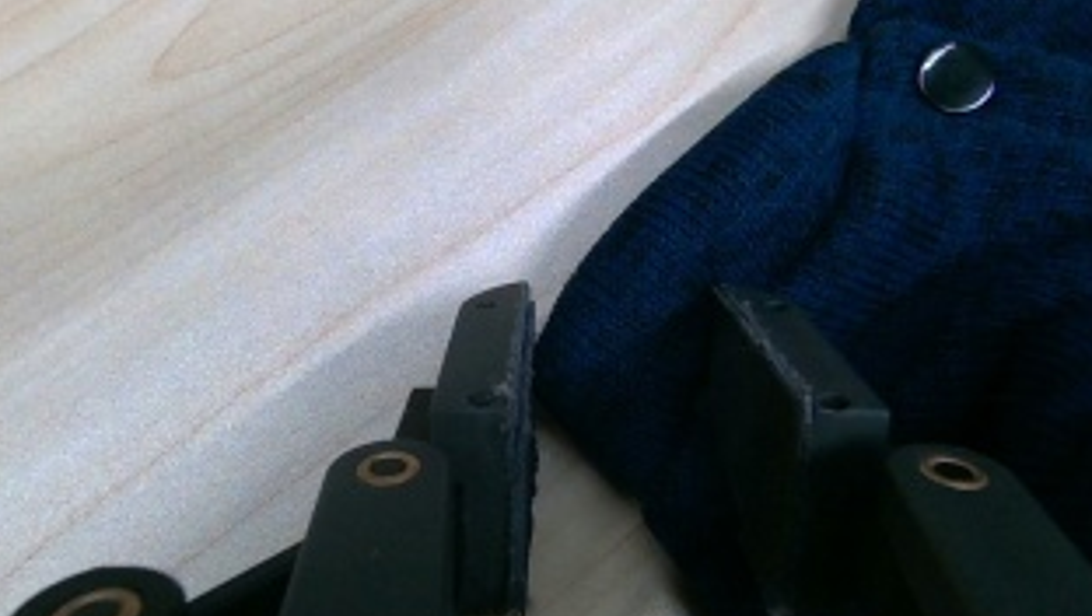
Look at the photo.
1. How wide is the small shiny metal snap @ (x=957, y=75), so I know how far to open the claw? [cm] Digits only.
1.0
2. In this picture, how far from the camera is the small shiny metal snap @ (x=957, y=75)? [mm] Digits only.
107
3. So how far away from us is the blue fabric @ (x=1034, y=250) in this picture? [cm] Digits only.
9.8
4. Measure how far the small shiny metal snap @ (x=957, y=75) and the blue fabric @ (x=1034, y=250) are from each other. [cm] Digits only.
2.8
